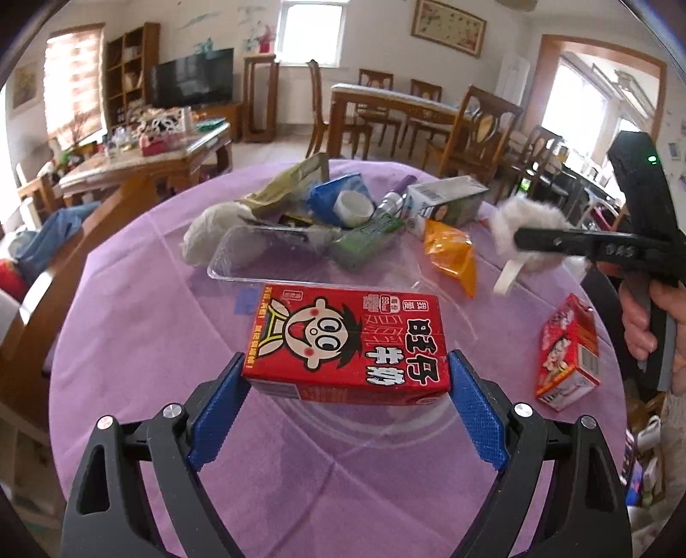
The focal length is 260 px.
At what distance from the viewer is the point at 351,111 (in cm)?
242.0

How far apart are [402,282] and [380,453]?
14.1cm

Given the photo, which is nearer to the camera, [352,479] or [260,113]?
[352,479]

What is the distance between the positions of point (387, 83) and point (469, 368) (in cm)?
333.0

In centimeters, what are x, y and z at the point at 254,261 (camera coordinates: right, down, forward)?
(-7.7, -2.2, 21.6)

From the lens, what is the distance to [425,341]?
10.8 centimetres

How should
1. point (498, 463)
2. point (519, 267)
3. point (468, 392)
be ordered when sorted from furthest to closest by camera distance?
point (519, 267), point (468, 392), point (498, 463)

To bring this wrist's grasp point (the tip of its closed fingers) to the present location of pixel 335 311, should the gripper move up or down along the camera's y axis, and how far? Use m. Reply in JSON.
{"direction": "up", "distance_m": 0.024}

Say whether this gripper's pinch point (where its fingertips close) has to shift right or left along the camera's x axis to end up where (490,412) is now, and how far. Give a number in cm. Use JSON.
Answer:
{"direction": "right", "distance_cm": 4.6}

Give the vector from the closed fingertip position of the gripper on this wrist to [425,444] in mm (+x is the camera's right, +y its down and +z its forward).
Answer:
(48, 59, 2)

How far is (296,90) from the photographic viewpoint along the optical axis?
2.484 meters

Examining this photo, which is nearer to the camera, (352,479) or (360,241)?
(352,479)

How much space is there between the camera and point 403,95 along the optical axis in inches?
65.60

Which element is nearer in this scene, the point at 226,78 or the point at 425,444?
the point at 425,444

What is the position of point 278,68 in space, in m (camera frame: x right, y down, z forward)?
(-0.738, -2.423, 2.129)

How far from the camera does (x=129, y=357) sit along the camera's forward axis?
13.7 centimetres

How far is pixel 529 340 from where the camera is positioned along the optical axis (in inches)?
7.71

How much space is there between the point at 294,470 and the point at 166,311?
14.5cm

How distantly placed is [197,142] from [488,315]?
175.7 centimetres

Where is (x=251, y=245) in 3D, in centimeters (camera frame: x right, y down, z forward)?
(-7.7, -3.4, 20.7)

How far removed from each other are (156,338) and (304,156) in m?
2.530

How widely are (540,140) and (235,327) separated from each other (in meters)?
3.057

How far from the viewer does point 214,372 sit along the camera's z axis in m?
0.146

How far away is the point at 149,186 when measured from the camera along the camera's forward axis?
0.717m

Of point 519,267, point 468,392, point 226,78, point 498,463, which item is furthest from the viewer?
point 226,78

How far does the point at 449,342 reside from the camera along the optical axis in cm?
18.8

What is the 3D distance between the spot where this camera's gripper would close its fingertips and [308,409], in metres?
0.042
